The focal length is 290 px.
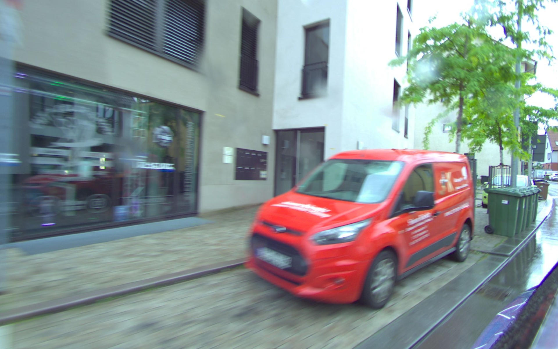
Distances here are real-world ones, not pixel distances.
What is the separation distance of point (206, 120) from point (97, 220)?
3323mm

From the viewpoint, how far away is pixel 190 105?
278 inches

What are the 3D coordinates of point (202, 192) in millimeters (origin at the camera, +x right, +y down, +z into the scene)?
(-1893, 544, 7470)

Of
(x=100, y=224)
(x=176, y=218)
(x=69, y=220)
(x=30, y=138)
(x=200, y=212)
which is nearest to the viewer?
(x=30, y=138)

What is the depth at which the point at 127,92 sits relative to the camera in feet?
19.2

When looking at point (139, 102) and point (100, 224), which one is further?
point (139, 102)

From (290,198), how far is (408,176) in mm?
1498

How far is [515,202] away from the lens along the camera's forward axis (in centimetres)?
660

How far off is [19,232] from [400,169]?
6.25 metres

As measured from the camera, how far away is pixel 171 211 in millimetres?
6985

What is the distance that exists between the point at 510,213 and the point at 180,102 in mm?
8071

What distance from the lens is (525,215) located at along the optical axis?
701cm

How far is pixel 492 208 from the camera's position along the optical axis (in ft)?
22.6

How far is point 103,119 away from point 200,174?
2.57m

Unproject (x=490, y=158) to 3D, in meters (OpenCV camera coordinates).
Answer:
(19.39, -1.08, 26.04)

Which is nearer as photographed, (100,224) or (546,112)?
(100,224)

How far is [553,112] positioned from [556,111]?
10 centimetres

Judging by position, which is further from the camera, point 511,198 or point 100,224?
point 511,198

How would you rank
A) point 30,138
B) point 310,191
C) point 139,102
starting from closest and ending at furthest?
1. point 310,191
2. point 30,138
3. point 139,102

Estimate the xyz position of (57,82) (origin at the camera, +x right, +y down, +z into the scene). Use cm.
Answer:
(-383, -150, 508)

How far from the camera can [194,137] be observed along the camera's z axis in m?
7.60

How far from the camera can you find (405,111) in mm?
15875

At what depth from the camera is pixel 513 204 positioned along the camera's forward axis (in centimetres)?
660
